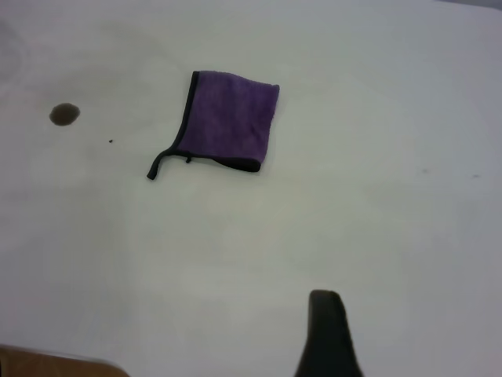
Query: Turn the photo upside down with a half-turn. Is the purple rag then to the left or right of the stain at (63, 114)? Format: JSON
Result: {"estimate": "left"}
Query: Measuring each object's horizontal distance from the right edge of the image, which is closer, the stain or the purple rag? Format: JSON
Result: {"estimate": "the purple rag"}
